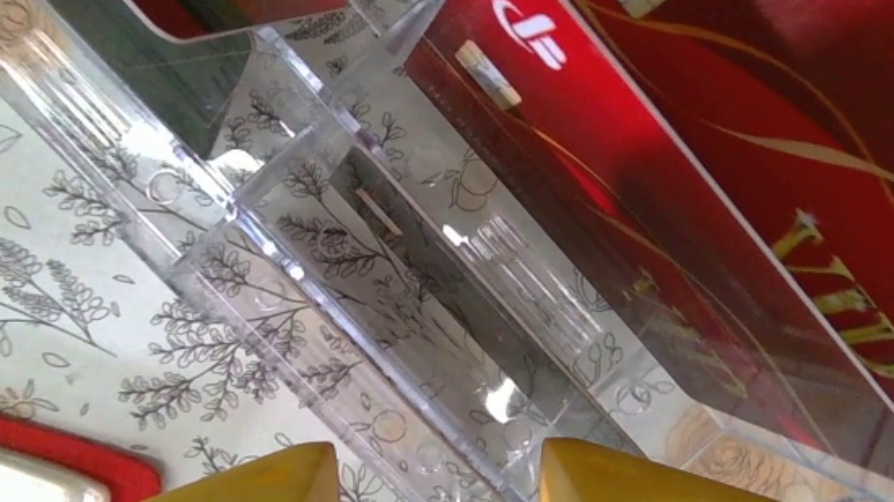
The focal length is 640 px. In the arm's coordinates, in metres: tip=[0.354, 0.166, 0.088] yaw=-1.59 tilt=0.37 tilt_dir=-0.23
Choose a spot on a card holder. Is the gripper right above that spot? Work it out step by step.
Card holder: at (379, 311)
Going straight down, the gripper lands at: (413, 343)
Offset right in the picture ≈ -0.009 m
Offset up in the picture ≈ 0.009 m
Picture right, in the arm's axes = (cos(yaw), sin(yaw)) = (cos(-1.59), sin(-1.59)) = (-0.019, -1.000)
Picture up, in the arm's axes = (-sin(yaw), cos(yaw)) = (1.000, -0.019)
Move = offset right * picture right + offset up * picture up = -0.009 * (-0.019, -1.000) + 0.009 * (1.000, -0.019) = (0.009, 0.009) m
Goal = tip + move = (0.354, 0.166) + (0.009, 0.009) = (0.363, 0.175) m
Distance to move = sqrt(0.009^2 + 0.009^2) = 0.013 m
Lined up (within 0.02 m)? 0.013 < 0.02, so yes
